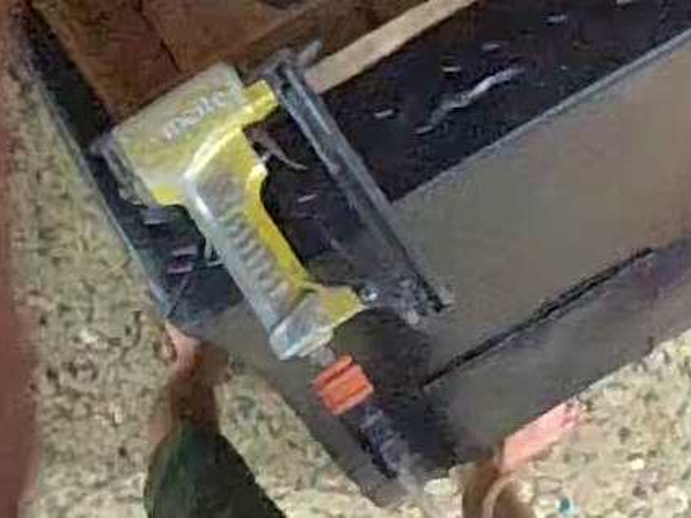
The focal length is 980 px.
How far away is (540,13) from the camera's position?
609 millimetres

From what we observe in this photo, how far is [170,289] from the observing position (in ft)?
1.974

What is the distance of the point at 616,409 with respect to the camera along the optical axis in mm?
1476

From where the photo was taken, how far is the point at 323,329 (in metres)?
0.562

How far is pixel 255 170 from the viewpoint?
0.574m

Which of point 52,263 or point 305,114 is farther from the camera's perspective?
point 52,263

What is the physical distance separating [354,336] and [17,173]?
22.67 inches

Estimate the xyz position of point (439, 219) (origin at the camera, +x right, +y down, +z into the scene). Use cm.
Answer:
(9.8, -4.2, 102.5)

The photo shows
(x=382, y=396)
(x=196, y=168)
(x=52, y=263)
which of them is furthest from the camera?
(x=52, y=263)

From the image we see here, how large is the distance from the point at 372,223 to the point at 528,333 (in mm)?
569

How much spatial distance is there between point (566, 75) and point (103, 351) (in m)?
0.984

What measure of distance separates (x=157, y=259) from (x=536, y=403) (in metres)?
0.718

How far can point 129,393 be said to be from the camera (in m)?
1.442

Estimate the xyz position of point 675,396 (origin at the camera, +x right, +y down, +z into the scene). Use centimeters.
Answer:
(50.9, 21.2, 150.1)

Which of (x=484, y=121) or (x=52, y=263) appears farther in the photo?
(x=52, y=263)

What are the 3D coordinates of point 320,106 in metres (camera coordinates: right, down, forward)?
(-0.015, -0.090, 0.578)

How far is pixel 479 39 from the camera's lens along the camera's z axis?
2.004 feet

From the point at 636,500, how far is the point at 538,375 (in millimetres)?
486

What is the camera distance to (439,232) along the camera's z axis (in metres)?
1.024

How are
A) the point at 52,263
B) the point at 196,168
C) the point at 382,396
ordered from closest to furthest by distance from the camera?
the point at 196,168, the point at 382,396, the point at 52,263

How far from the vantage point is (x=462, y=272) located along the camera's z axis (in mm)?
1045

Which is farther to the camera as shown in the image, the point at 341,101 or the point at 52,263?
the point at 52,263

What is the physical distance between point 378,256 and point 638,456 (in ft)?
3.503
